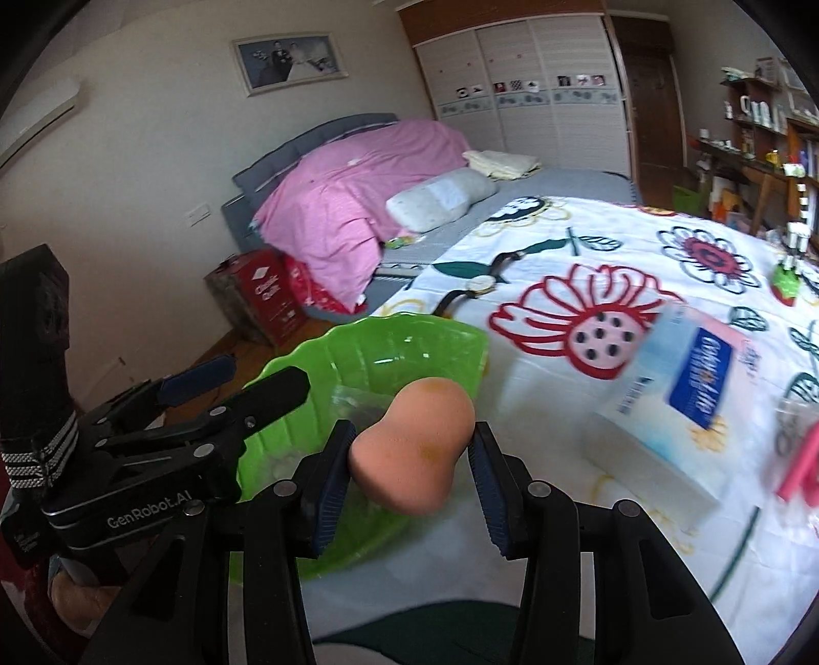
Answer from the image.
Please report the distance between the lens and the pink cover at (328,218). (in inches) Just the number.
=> 50.5
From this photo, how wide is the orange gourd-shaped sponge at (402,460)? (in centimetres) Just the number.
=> 3.1
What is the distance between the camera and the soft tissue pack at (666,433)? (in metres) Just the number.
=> 0.106
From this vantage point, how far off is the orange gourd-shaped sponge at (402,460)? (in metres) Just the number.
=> 0.092
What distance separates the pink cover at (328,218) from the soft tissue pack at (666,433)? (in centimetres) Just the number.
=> 141.0
